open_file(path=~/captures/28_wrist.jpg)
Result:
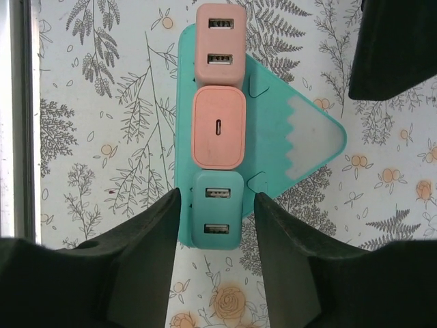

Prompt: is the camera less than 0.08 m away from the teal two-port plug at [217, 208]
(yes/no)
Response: No

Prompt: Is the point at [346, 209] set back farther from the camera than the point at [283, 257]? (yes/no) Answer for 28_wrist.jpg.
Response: Yes

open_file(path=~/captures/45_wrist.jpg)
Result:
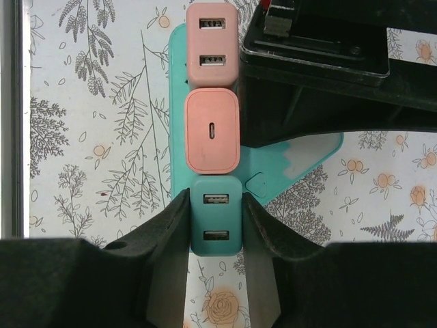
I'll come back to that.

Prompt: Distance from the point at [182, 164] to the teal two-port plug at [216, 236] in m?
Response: 0.057 m

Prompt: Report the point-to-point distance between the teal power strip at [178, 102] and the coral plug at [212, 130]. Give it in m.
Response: 0.050 m

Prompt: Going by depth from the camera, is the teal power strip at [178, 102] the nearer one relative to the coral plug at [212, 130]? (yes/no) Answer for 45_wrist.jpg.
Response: No

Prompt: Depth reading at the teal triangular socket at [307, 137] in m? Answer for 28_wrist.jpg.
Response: 0.184 m

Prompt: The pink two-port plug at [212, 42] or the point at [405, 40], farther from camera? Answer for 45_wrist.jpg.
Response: The point at [405, 40]

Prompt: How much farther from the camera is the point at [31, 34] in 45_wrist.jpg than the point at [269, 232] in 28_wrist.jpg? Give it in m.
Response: 0.079 m

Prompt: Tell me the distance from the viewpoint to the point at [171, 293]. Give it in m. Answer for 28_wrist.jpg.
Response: 0.207 m

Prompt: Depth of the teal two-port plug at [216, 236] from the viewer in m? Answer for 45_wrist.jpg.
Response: 0.131 m

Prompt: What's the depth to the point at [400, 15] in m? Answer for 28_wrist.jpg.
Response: 0.068 m

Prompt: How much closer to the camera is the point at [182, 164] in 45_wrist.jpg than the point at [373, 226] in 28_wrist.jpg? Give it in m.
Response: 0.076 m

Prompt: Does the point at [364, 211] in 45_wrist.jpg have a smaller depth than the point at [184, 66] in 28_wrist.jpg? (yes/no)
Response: No

